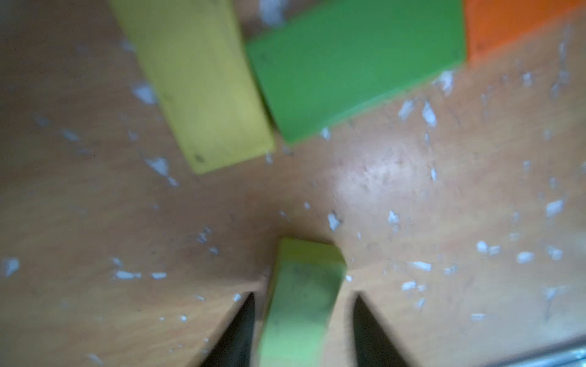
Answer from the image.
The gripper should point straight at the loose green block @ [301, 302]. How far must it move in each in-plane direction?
Right: 0.1 centimeters and up: 1.0 centimeters.
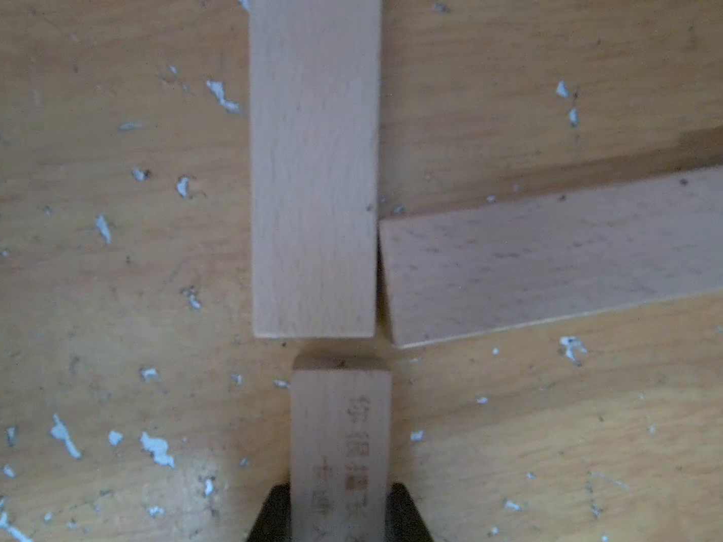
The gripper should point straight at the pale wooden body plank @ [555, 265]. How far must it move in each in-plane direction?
Right: 5.3 centimeters and up: 6.0 centimeters.
